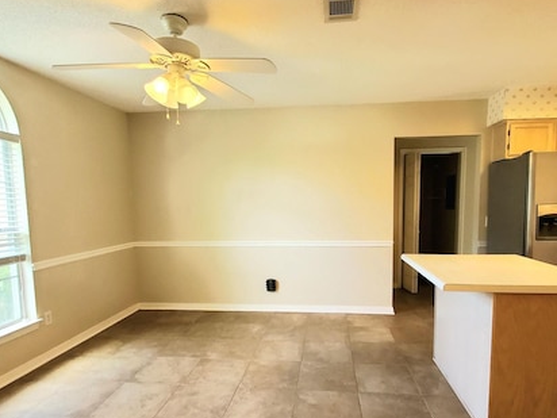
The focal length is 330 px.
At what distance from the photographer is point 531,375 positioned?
66.7 inches

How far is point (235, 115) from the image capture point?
4.12 meters

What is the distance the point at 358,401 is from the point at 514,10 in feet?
8.61

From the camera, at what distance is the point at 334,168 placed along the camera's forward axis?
3.95 m

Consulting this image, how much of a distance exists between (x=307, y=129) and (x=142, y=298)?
3034 millimetres

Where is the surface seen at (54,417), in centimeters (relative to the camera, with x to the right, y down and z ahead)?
(-144, 136, 214)

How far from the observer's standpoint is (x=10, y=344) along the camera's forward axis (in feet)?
8.65

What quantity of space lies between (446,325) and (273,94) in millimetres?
2729

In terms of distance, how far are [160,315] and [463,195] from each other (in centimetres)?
402

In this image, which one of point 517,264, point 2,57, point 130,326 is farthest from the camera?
point 130,326

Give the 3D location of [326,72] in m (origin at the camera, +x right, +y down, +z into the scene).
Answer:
(0.43, -1.17, 2.94)

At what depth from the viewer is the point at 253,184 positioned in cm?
412

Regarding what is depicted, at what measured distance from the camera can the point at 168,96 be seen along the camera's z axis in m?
2.14

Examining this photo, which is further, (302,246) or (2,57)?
(302,246)

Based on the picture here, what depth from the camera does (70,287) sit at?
3.27m

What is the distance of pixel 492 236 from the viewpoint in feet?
11.2

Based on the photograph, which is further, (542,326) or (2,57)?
(2,57)

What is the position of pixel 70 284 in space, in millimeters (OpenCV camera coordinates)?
(-1987, 750, 3273)

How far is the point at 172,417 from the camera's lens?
6.84ft

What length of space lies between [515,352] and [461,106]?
290 cm

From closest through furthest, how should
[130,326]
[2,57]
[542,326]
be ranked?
1. [542,326]
2. [2,57]
3. [130,326]

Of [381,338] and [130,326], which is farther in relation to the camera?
[130,326]

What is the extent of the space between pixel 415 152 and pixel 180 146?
10.1 ft
